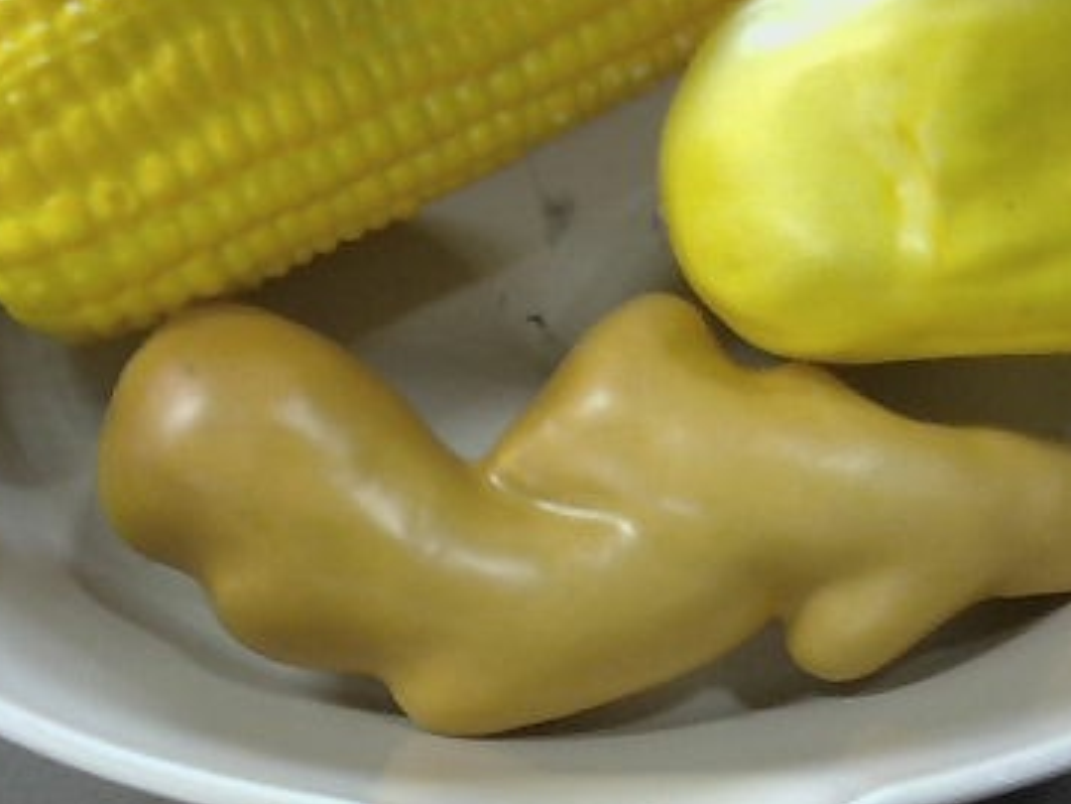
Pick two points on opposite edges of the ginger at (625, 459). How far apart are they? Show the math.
Physical span ≈ 4.6 cm
Opposite edges: (622, 308), (630, 692)
Apparent span = √((630 − 622)² + (692 − 308)²) = 384 px
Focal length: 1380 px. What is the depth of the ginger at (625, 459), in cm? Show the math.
Distance from the camera = focal length × physical span / apparent span = 1380 × 4.6 / 384 = 16.5 cm
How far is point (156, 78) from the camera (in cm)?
15.7
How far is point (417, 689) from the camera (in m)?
0.166
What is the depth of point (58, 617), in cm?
17.1
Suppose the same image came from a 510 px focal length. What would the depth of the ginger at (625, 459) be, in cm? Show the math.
Distance from the camera = focal length × physical span / apparent span = 510 × 4.6 / 384 = 6.1 cm
